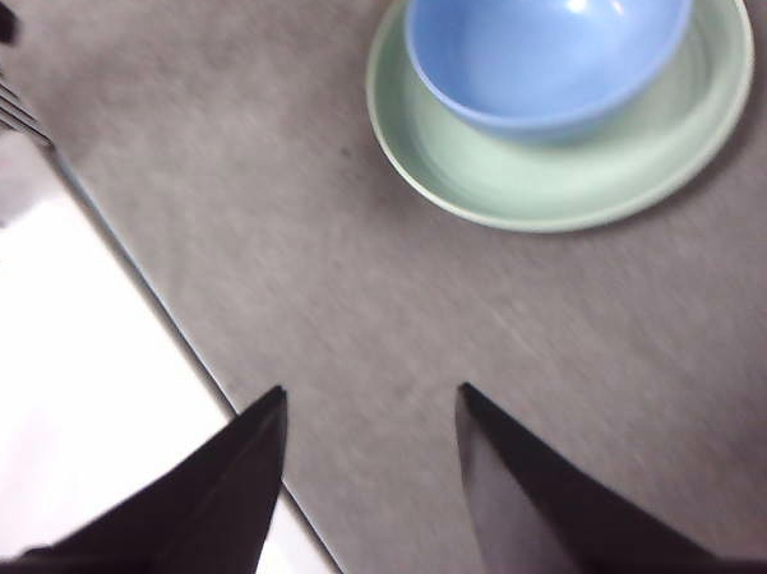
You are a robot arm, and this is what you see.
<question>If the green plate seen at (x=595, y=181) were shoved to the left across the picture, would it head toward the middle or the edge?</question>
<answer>The middle.</answer>
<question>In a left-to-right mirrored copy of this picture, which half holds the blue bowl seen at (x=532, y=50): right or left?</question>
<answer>Left.</answer>
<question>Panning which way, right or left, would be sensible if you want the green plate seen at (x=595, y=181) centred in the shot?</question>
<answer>Right.</answer>
